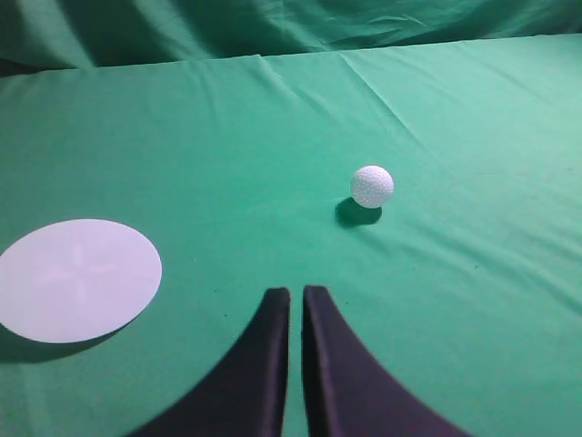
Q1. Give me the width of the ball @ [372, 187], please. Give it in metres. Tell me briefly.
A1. About 0.039 m, judging by the image.

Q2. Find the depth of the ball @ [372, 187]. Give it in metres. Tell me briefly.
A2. About 0.393 m.

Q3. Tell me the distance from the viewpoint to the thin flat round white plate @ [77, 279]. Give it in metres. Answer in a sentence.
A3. The depth is 0.336 m.

